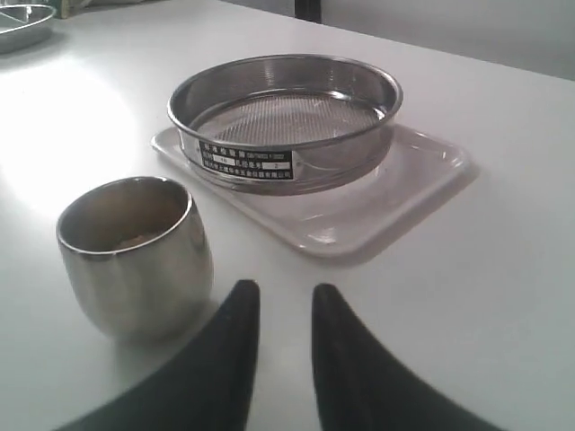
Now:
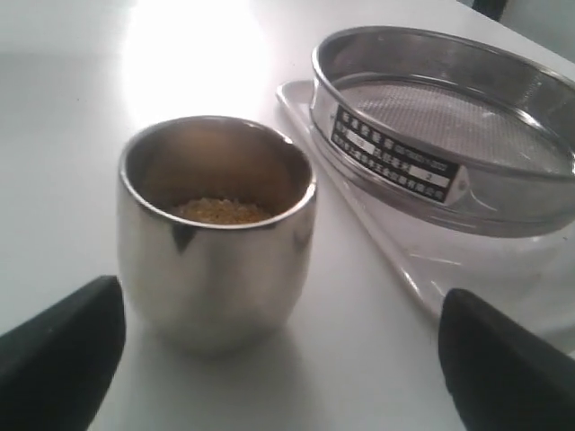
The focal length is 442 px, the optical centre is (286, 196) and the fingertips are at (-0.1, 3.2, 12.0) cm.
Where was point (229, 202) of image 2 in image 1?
[142, 236]
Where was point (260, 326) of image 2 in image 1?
[192, 303]
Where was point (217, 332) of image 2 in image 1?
[164, 317]
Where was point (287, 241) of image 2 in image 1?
[186, 239]
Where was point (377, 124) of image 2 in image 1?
[228, 144]
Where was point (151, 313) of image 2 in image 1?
[116, 327]
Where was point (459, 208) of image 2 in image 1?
[306, 178]
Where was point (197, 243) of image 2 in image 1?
[126, 263]
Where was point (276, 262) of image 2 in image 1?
[183, 256]
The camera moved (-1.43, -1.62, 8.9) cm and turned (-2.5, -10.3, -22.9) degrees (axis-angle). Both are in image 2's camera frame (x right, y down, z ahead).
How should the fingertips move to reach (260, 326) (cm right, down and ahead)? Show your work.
Same point in image 1: (192, 303)
Lens distortion: small
Without the rotation = (192, 303) rotated by (2.5, 10.3, 22.9) degrees = (242, 253)
Disparity in y = 253 - 326 = -73 px
Pixels from centre = 253 - 196 = 57 px
Depth = (focal length × move down - pixels from centre × move ahead) / disparity = (442 × (-1.62) - 57 × 8.9) / (-73) = (-716.04 - 507.3) / (-73) = -1223.34 / (-73) = 16.8 cm
Right of the camera = (x - centre x) × depth / focal length = (260 - 286) × 16.8 / 442 = -1.0 cm
Down from the camera = (y - centre y) × depth / focal length = (326 - 196) × 16.8 / 442 = 4.9 cm
From the fingertips = (right, down, depth) - fingertips = (-1.0, 4.9, 16.8) - (-0.1, 3.2, 12.0) = (-0.9, 1.7, 4.8) cm
Between the fingers? no
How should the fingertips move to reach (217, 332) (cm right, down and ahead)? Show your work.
Same point in image 1: (164, 317)
Lens distortion: small
Without the rotation = (164, 317) rotated by (2.5, 10.3, 22.9) degrees = (214, 254)
Disparity in y = 254 - 332 = -78 px
Pixels from centre = 254 - 196 = 58 px
Depth = (focal length × move down - pixels from centre × move ahead) / disparity = (442 × (-1.62) - 58 × 8.9) / (-78) = (-716.04 - 516.2) / (-78) = -1232.24 / (-78) = 15.8 cm
Right of the camera = (x - centre x) × depth / focal length = (217 - 286) × 15.8 / 442 = -2.5 cm
Down from the camera = (y - centre y) × depth / focal length = (332 - 196) × 15.8 / 442 = 4.9 cm
From the fingertips = (right, down, depth) - fingertips = (-2.5, 4.9, 15.8) - (-0.1, 3.2, 12.0) = (-2.4, 1.7, 3.8) cm
Between the fingers? no
